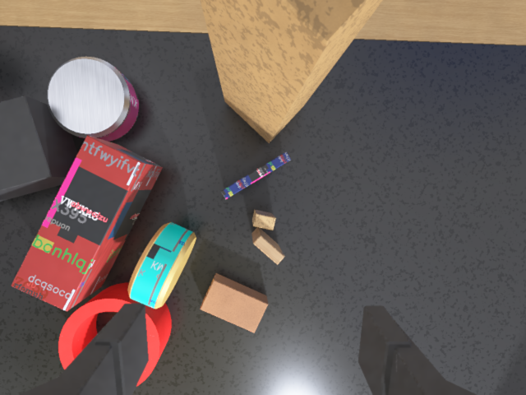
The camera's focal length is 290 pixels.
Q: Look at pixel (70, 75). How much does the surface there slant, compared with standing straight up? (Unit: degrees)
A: 90 deg
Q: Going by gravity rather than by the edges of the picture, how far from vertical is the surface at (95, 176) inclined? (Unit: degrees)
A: 90 deg
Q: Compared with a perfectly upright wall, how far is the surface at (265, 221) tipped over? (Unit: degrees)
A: 90 deg
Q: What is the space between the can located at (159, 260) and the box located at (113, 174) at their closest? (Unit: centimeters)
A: 4 cm
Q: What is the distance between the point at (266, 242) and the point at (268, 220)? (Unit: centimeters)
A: 2 cm
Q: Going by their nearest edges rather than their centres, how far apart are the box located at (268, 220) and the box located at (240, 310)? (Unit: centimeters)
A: 8 cm
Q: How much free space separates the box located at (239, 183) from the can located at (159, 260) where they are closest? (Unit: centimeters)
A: 5 cm
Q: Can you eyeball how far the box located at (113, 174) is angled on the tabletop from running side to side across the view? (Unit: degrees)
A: 63 deg
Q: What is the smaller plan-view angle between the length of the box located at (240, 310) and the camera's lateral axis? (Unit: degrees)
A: 26 deg
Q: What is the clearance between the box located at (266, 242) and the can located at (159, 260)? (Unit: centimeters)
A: 6 cm
